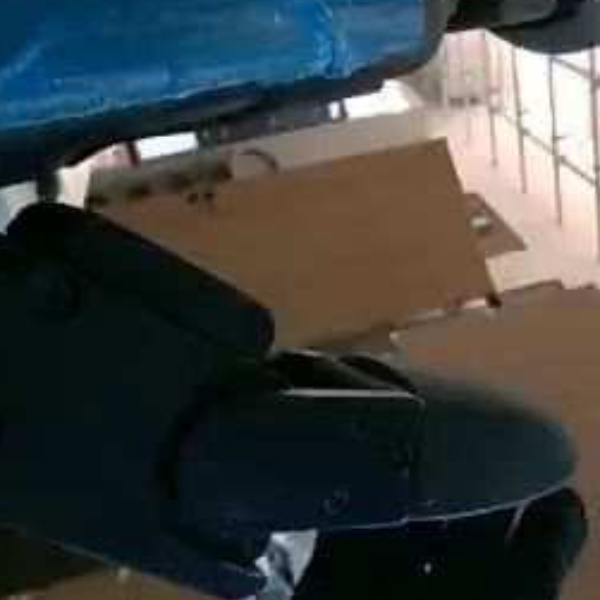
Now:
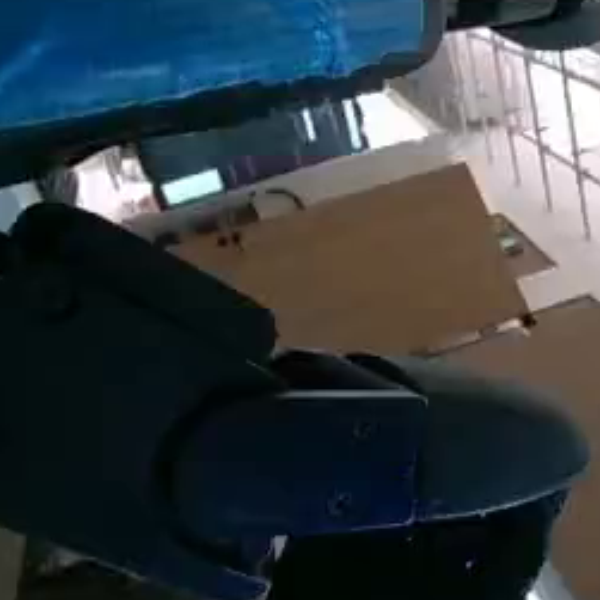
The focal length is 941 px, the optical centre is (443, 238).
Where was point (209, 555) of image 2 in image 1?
on the gripper
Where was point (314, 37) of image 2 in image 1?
on the gripper
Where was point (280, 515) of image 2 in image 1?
on the gripper
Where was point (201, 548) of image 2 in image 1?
on the gripper
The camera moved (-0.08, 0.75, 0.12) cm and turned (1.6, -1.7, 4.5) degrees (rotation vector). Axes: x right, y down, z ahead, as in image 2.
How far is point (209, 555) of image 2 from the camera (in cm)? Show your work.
Same point in image 1: it moves with the camera, so can't triangulate
Estimated depth ≈ 7.9 cm
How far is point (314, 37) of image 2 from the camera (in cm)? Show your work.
Same point in image 1: it moves with the camera, so can't triangulate
Estimated depth ≈ 6.8 cm
